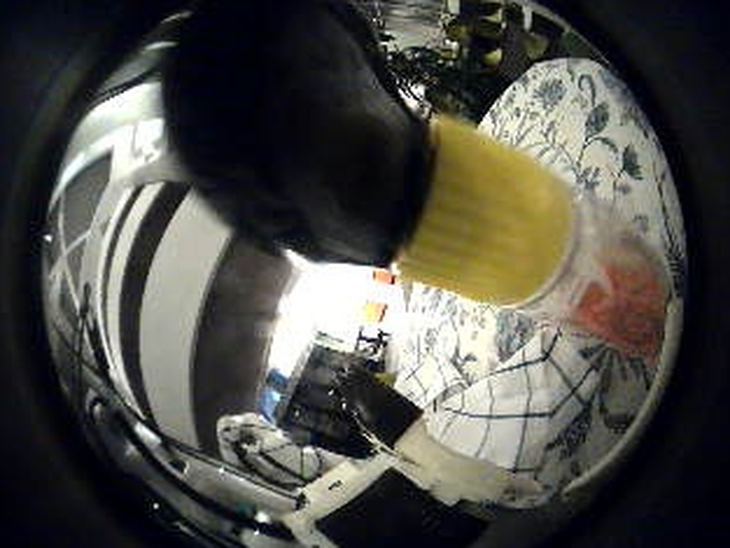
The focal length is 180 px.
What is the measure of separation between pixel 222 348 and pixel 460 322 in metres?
2.58

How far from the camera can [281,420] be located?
2.50 meters

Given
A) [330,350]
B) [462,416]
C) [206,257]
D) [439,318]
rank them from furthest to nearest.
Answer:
1. [330,350]
2. [206,257]
3. [439,318]
4. [462,416]

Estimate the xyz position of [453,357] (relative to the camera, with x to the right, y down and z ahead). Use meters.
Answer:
(0.173, 0.165, 0.304)

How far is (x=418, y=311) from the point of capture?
0.59 metres

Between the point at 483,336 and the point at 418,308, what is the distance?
356 mm

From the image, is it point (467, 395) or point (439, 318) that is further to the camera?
point (439, 318)

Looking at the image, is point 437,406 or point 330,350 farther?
point 330,350

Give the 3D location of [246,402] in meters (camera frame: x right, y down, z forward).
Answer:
(-2.079, 2.260, 2.277)

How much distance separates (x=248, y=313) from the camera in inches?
86.07

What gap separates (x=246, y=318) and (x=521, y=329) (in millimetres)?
2762

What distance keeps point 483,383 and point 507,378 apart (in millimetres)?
42

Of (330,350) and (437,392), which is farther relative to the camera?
(330,350)

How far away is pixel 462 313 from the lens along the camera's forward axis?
323 millimetres

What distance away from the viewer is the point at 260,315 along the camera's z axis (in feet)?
8.12

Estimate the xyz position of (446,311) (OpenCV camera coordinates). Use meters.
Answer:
(0.195, 0.090, 0.397)

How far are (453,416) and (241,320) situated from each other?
263.3cm

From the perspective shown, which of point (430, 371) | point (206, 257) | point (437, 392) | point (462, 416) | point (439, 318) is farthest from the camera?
point (206, 257)

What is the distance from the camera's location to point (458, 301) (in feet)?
1.16

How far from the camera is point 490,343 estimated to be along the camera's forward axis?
0.22 metres

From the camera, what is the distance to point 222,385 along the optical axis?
1.74 metres

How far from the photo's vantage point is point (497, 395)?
0.15 m

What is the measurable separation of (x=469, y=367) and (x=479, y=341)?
1.82 inches
